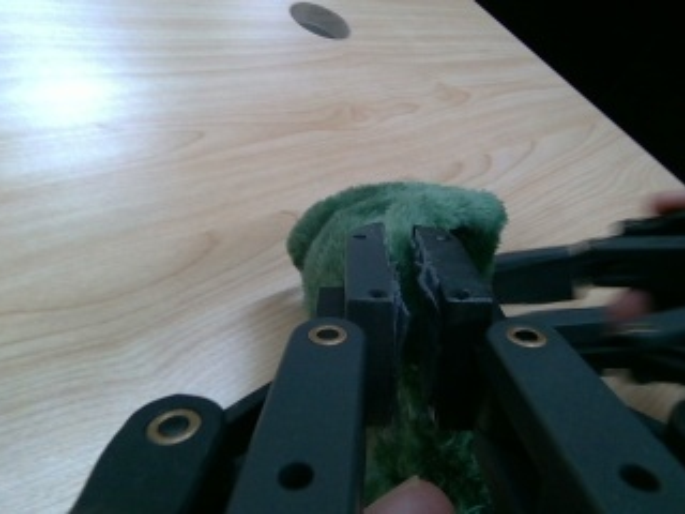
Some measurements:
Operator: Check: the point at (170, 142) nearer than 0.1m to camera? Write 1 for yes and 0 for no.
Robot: 0
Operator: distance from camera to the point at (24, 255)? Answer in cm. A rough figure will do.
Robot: 17cm
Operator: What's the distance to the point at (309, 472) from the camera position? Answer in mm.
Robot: 50mm
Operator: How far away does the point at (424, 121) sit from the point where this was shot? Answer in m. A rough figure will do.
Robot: 0.33m
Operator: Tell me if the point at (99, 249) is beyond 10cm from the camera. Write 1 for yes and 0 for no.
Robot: 1
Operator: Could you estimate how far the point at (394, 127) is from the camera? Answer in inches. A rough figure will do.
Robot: 12in
